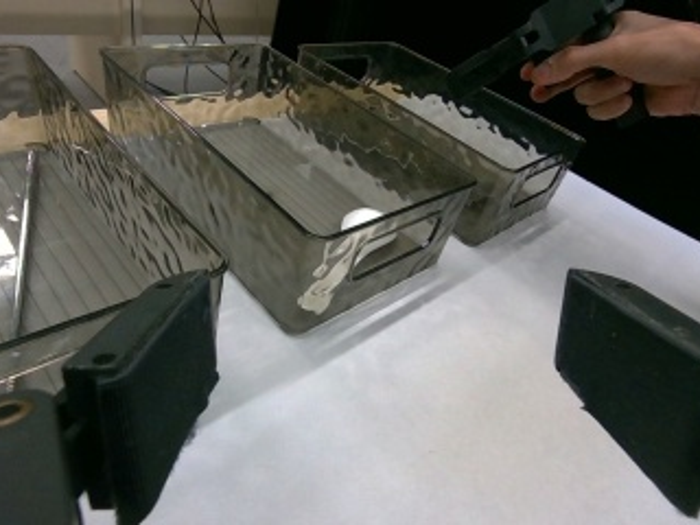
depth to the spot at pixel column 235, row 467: 8.6 inches
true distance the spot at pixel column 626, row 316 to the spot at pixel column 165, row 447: 3.1 inches
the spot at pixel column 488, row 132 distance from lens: 20.5 inches
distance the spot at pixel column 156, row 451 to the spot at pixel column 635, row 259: 19.5 inches
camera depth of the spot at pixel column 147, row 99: 12.6 inches
